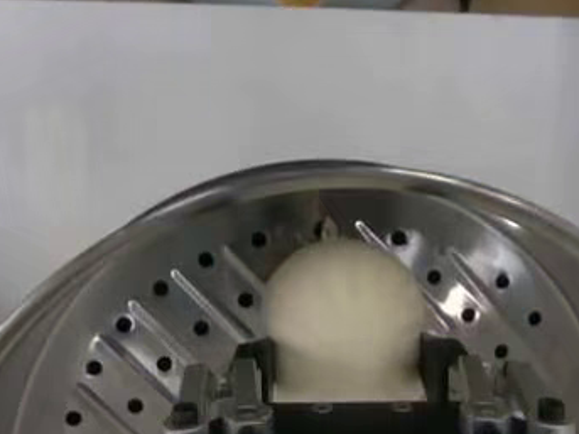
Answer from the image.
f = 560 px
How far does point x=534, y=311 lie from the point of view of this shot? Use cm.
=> 25.7
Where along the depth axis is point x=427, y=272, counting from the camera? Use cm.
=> 25.6
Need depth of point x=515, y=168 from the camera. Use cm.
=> 39.8
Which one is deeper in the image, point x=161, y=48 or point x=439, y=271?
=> point x=161, y=48
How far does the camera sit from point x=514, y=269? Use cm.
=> 25.3
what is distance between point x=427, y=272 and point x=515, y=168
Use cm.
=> 18.6
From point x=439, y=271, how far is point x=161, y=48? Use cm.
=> 24.6
